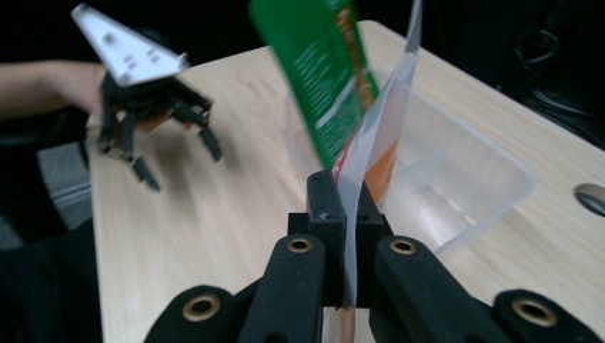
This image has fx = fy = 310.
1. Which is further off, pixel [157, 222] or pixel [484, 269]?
pixel [157, 222]
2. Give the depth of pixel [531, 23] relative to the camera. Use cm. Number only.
124.6
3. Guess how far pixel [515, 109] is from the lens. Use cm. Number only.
46.1
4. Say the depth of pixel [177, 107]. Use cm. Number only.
34.3
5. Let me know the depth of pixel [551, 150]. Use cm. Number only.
40.2
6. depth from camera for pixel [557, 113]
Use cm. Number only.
146.2
